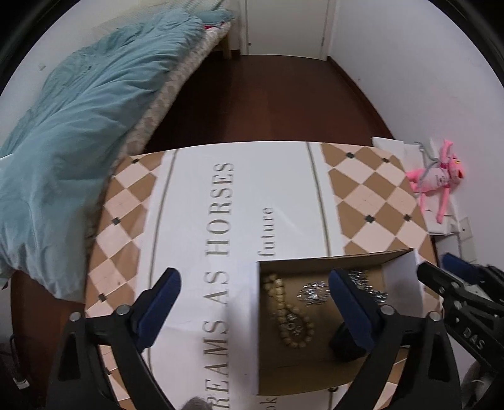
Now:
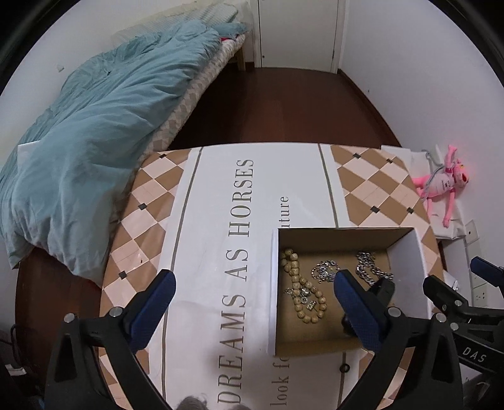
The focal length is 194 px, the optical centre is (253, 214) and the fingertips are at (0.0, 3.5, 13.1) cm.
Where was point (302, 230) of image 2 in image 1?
[287, 260]
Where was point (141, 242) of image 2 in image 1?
[117, 262]
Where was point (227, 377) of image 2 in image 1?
[215, 398]
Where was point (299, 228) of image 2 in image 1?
[283, 259]
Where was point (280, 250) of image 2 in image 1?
[263, 276]
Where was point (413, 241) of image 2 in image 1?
[411, 261]
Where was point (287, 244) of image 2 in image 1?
[271, 269]
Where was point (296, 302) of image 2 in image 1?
[281, 329]
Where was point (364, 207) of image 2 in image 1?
[358, 216]
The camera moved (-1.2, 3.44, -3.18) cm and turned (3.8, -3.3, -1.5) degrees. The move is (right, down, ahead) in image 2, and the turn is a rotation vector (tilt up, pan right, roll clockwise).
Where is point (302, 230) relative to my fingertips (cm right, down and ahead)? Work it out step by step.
Same point in image 1: (287, 260)
Lens distortion: small
With the camera's turn undone = (287, 260) rotated by (-3.8, 3.3, 1.5) degrees = (298, 276)
Disparity in y = 276 - 230 = 46 px
Pixels from centre = 276 - 214 = 62 px
Depth = (focal length * move down - pixels from centre * move ahead) / disparity = (194 * 3.44 - 62 * (-3.18)) / 46 = (667.36 - (-197.16)) / 46 = 864.52 / 46 = 18.8 cm
Right of the camera ~ 4.9 cm
Down from the camera ~ 1.6 cm
Offset = (right, down, depth) - fingertips = (4.9, 1.6, 18.8) - (0.0, 3.5, 13.1) = (4.9, -1.9, 5.7) cm
If I closed now, would that point be between the fingertips? no
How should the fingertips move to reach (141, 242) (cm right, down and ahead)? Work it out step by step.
Same point in image 1: (117, 262)
Lens distortion: too large to triangulate
Estimated depth ~ 25.2 cm
Right of the camera ~ -16.6 cm
Down from the camera ~ 4.2 cm
Offset = (right, down, depth) - fingertips = (-16.6, 4.2, 25.2) - (0.0, 3.5, 13.1) = (-16.6, 0.7, 12.1) cm
If I closed now, would that point be between the fingertips? no
